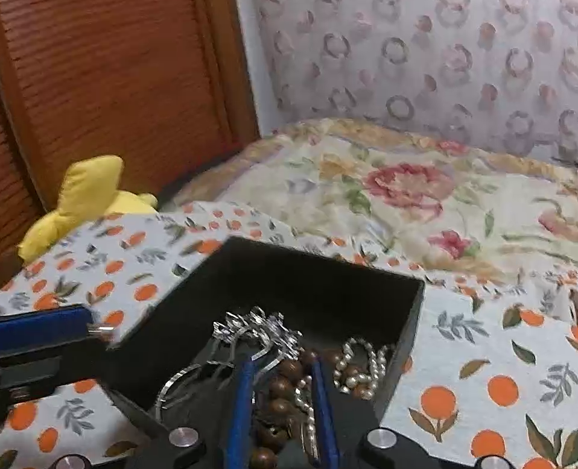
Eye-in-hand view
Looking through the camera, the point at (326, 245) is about 66 cm away.
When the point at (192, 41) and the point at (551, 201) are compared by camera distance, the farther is the point at (192, 41).
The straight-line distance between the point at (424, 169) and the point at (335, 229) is 43 cm.
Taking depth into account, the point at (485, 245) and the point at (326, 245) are 38 cm apart.
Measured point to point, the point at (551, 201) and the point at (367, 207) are 55 cm apart.
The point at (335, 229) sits 85 cm from the camera.
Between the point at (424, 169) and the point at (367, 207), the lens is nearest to the point at (367, 207).
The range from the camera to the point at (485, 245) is 74 cm.
